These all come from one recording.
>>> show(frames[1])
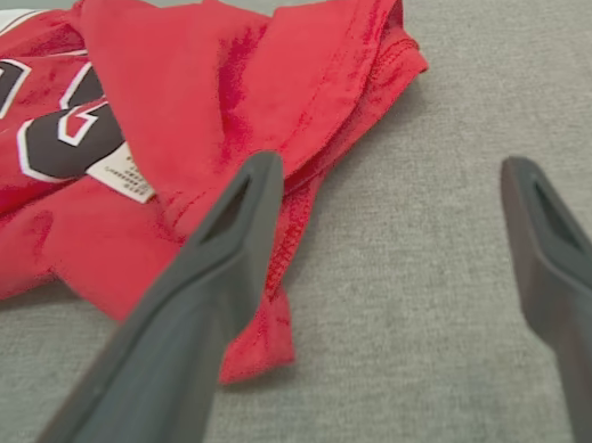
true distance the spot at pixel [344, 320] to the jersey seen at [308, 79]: 89mm.
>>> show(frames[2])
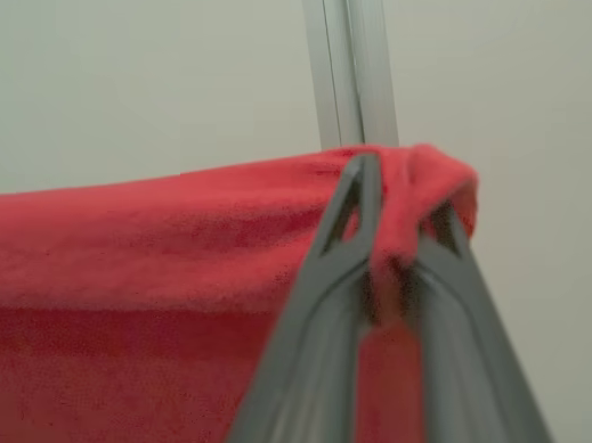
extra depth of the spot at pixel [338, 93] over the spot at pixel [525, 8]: 84mm.
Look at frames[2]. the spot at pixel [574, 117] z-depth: 387mm.
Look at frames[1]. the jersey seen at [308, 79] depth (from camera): 205mm.
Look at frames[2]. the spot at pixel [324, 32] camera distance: 455mm.
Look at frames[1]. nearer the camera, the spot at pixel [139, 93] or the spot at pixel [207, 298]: The spot at pixel [207, 298].
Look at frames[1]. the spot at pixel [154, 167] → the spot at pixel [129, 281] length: 35mm.
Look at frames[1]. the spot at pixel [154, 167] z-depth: 183mm.
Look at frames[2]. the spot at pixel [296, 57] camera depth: 470mm.
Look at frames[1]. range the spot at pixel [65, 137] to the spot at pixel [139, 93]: 33mm.
